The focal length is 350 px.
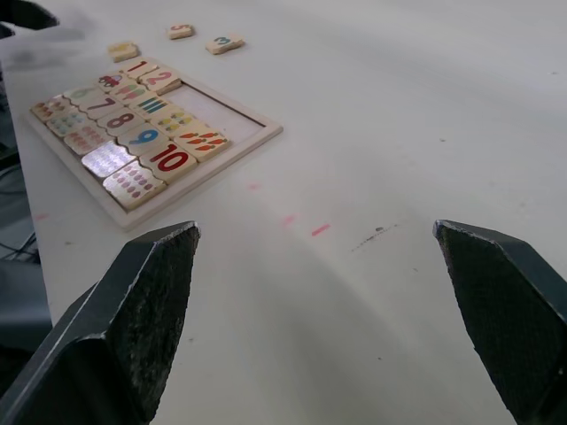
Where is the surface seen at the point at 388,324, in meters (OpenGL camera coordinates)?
(0.044, -0.048, -0.147)

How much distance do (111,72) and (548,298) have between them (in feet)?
1.245

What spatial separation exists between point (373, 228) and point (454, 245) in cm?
9.2

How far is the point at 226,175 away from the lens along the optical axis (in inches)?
8.80

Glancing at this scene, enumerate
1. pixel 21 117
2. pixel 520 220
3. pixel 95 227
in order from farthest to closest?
pixel 21 117 → pixel 95 227 → pixel 520 220

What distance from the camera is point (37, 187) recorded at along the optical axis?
23.5 centimetres

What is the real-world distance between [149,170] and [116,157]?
33mm

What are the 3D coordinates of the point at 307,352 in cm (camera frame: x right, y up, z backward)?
(1.0, -5.8, -14.3)

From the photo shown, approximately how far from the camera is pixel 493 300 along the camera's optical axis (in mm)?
75

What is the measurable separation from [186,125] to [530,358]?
24.7cm

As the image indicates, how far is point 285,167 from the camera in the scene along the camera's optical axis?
224mm

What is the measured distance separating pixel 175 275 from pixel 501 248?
73mm

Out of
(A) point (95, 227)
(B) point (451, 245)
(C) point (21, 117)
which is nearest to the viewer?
(B) point (451, 245)

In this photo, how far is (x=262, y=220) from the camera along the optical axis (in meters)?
0.195

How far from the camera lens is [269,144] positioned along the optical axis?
0.242m

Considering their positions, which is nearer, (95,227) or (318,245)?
(318,245)

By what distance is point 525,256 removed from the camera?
7.1 cm

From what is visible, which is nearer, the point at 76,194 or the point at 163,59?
the point at 76,194

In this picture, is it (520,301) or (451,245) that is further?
(451,245)

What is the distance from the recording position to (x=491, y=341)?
0.251ft

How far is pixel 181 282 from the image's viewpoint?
0.288 feet

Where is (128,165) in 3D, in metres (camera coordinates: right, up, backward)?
(-0.104, 0.031, -0.233)
